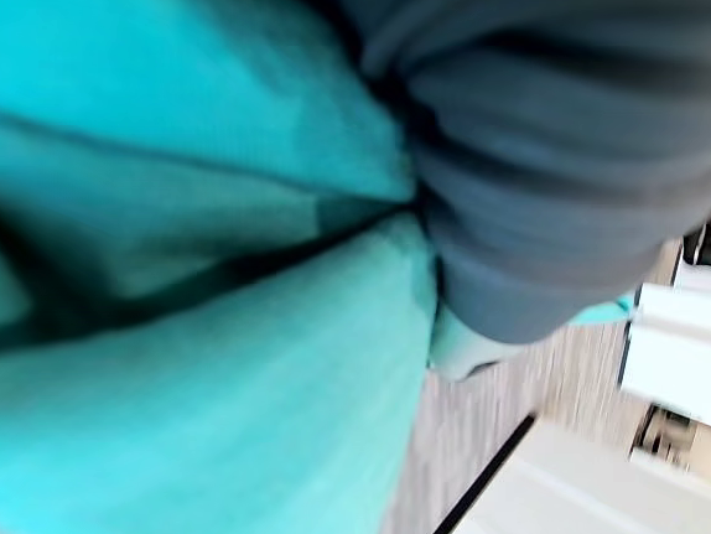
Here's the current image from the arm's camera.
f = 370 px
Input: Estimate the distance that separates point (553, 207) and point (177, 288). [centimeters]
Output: 8.3
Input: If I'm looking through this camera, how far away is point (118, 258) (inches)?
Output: 3.2
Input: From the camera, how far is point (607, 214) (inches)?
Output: 3.0
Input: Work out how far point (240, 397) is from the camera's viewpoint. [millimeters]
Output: 81
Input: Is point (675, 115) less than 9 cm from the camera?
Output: yes
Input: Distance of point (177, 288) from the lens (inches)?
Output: 3.3
